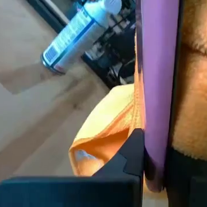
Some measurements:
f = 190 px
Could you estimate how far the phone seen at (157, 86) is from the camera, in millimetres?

66mm

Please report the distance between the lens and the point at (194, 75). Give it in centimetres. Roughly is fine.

7cm

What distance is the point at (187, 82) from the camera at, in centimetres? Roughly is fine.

7cm

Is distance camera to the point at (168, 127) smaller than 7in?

Yes

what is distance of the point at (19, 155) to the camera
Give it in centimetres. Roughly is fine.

28cm

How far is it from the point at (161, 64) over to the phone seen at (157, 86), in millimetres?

8mm

